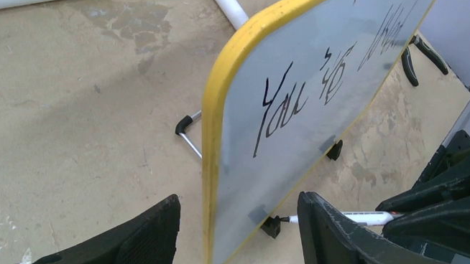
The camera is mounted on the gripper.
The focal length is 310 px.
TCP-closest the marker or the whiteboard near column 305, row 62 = the whiteboard
